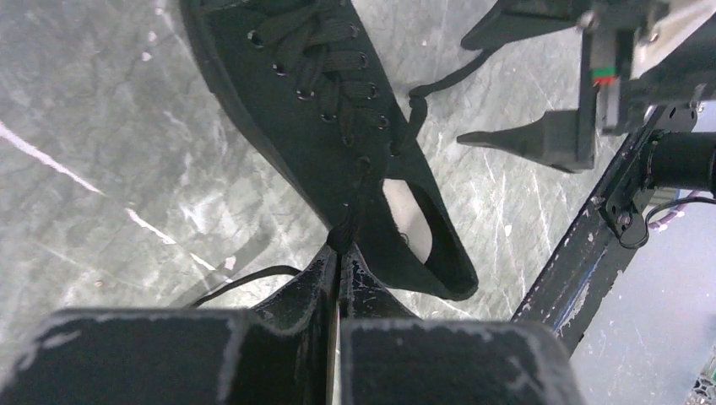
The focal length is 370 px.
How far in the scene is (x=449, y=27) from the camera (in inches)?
10.60

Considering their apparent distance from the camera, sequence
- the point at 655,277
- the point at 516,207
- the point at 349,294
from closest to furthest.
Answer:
the point at 349,294, the point at 516,207, the point at 655,277

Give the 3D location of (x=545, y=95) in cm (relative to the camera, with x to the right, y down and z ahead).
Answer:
(17.1, -9.9, 32.9)

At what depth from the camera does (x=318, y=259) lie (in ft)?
0.385

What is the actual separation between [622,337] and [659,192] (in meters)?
0.188

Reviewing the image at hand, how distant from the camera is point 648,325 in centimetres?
49.3

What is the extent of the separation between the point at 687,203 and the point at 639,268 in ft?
0.397

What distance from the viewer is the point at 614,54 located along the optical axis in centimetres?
14.7

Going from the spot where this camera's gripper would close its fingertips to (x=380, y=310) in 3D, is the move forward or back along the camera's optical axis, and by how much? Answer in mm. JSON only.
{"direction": "back", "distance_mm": 70}

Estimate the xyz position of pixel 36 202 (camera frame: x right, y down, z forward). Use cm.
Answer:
(-15.5, -0.1, 17.4)

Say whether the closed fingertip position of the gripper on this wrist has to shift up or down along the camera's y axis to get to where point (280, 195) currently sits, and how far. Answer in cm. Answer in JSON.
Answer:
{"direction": "up", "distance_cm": 2.3}

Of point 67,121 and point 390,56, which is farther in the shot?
point 390,56

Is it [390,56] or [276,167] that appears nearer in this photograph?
[276,167]

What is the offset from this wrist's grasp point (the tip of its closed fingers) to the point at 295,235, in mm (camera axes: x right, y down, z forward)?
(-34, 3, 89)

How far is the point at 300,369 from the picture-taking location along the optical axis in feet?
0.165

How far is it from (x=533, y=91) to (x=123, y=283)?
13.41 inches

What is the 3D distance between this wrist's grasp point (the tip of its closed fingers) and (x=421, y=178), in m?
0.075

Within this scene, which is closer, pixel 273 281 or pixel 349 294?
pixel 349 294

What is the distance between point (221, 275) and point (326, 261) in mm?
130

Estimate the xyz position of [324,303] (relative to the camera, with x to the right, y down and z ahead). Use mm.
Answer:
(-8, 24, 87)

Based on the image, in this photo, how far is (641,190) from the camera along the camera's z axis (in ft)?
1.341

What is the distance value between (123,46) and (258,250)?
130mm

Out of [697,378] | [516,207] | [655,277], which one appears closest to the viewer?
[516,207]

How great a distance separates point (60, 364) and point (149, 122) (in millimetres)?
189

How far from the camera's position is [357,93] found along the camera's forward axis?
18.5 cm

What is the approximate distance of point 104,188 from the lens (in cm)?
18.6

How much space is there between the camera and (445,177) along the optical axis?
289 millimetres
